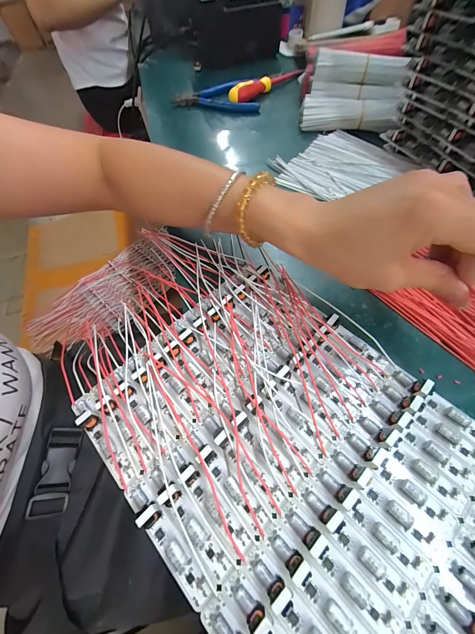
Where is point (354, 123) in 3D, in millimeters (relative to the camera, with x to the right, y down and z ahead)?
(154, -254, 344)

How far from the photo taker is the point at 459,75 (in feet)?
0.758

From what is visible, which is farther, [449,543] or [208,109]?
[208,109]

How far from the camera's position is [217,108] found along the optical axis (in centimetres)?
42.1

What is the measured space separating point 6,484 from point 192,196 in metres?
0.295

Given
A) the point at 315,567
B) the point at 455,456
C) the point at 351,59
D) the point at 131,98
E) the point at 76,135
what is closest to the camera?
the point at 315,567

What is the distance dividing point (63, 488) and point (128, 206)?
0.929ft

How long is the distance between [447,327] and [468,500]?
0.115 meters

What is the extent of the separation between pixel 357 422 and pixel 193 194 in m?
0.210

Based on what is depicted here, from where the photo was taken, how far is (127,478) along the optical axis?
17.2 cm

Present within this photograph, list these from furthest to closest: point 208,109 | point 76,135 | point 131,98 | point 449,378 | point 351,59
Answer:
point 131,98, point 208,109, point 351,59, point 76,135, point 449,378

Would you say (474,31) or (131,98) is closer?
(474,31)

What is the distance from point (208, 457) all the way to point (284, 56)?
636 mm

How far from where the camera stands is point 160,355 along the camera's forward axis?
0.203 meters

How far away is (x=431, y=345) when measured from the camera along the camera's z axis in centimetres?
20.6

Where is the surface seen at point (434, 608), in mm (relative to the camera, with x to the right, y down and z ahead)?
(101, 150, 135)

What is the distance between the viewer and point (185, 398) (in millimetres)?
196

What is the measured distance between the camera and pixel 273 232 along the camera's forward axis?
0.182 m

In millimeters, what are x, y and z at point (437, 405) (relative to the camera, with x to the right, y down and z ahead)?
(139, 61, 182)

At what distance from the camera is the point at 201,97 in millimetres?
433

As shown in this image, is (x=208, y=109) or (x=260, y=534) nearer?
(x=260, y=534)

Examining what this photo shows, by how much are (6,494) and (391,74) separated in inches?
24.03

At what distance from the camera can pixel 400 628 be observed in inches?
5.20
